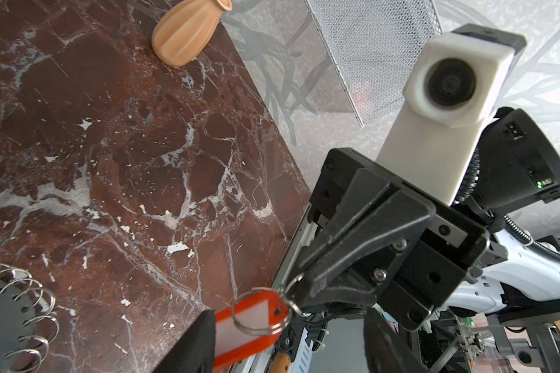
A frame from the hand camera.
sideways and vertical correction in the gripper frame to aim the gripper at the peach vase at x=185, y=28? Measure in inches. left: 5.4, up: 4.3
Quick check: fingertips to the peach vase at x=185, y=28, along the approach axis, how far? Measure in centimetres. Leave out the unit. 33.1
